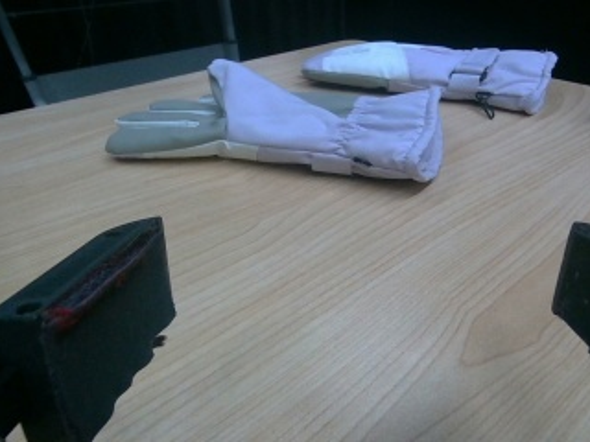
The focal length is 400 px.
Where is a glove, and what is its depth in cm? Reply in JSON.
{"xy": [495, 78], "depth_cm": 35.2}
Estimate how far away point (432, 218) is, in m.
0.23
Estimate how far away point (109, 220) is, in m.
0.24
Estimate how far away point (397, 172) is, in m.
0.24
